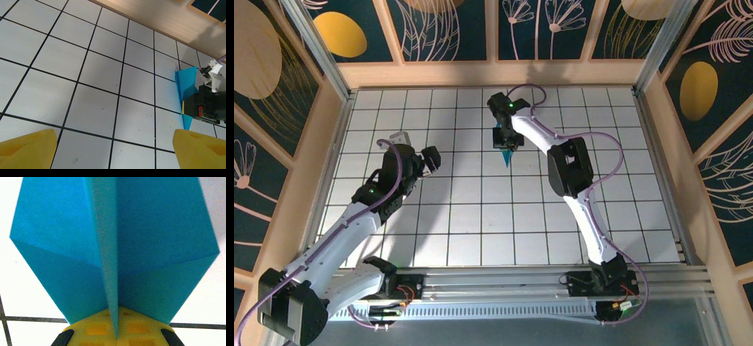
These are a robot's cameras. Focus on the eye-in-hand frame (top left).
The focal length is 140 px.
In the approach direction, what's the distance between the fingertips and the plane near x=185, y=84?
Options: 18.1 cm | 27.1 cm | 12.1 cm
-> 27.1 cm
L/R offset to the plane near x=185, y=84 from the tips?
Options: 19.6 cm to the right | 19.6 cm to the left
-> 19.6 cm to the right
